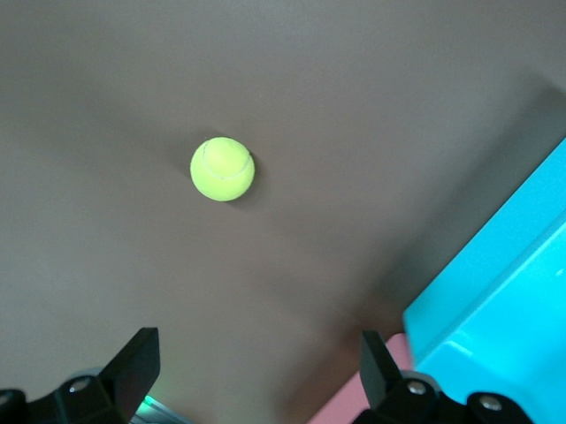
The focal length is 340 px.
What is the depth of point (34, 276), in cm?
45.8
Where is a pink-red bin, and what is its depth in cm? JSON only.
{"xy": [350, 402], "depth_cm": 42.5}
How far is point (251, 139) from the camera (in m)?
0.378
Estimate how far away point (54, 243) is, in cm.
44.0
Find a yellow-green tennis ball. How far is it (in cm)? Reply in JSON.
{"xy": [222, 168], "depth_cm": 34.7}
